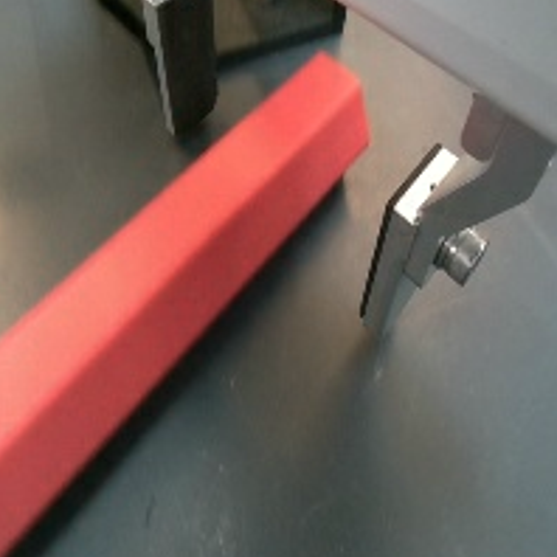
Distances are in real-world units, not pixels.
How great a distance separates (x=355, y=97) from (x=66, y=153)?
4.24 inches

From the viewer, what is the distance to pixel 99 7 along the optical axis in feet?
0.664

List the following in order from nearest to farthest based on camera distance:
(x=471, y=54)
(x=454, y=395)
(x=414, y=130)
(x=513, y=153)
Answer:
(x=471, y=54) → (x=513, y=153) → (x=454, y=395) → (x=414, y=130)

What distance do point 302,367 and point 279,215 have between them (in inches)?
1.37

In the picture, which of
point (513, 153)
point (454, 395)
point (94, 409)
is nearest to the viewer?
point (513, 153)

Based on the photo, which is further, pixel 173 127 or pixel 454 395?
pixel 173 127

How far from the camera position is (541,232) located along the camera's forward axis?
0.533 ft

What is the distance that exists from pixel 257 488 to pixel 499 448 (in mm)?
69

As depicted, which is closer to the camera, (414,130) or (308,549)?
(308,549)

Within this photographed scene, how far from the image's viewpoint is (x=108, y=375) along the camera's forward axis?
111 mm

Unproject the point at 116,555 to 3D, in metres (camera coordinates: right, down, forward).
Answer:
(-0.041, 0.052, 0.108)

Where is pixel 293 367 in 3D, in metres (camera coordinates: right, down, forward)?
(0.005, 0.020, 0.133)

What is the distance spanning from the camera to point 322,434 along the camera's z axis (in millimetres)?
125

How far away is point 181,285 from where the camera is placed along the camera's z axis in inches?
4.76

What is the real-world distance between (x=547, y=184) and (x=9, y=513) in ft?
0.640

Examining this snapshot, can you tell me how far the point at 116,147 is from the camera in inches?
6.51

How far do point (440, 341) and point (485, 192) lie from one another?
5.2 cm

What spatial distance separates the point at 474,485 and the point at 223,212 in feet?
0.294

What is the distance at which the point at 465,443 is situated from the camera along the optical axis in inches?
5.00

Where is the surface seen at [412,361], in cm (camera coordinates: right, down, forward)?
(4.1, 1.9, 13.7)

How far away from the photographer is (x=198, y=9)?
0.512 ft

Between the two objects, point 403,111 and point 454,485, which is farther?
point 403,111

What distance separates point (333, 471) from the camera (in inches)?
4.75
